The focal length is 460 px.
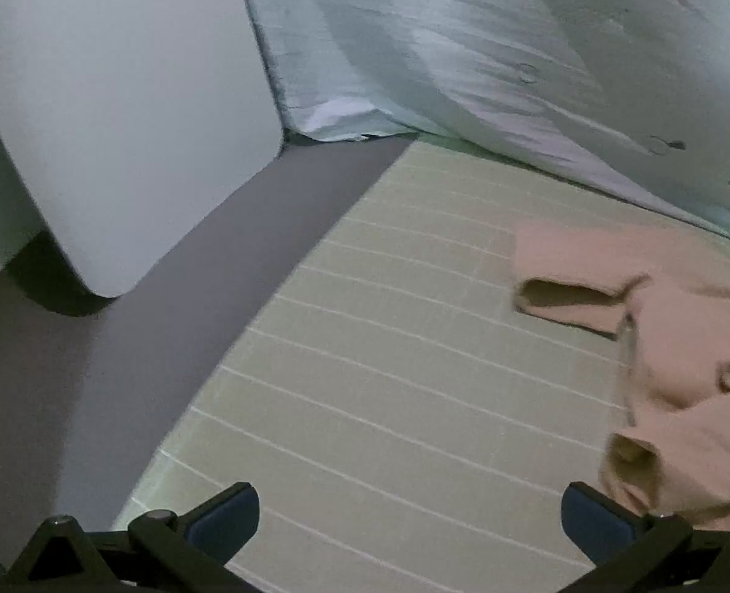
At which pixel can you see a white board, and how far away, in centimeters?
[104, 102], 40.1 centimeters

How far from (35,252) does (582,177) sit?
72.2 centimetres

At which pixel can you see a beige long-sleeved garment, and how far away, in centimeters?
(711,374), 32.5 centimeters

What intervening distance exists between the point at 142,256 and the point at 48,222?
0.418 feet

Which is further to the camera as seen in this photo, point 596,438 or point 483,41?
point 483,41

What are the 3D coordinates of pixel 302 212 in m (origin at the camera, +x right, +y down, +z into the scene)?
(-0.075, -0.101, 0.543)

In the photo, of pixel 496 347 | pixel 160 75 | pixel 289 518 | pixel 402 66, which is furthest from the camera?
pixel 402 66

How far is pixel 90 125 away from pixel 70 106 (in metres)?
0.03

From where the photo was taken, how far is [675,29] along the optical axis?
0.37m

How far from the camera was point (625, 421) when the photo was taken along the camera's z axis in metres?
0.31

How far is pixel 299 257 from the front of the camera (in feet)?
1.58

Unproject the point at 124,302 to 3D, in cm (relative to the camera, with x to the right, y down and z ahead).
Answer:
(-26.5, -0.4, 46.1)

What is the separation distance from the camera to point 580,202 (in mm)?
531

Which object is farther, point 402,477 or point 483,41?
point 483,41

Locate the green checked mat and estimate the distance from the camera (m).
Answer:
(386, 374), 0.365 m

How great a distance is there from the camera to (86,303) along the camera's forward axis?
467 mm

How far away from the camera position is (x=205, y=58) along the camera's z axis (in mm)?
504

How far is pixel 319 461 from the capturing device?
0.31 meters

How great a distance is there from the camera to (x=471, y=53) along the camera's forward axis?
1.741 ft

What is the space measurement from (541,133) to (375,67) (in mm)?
244
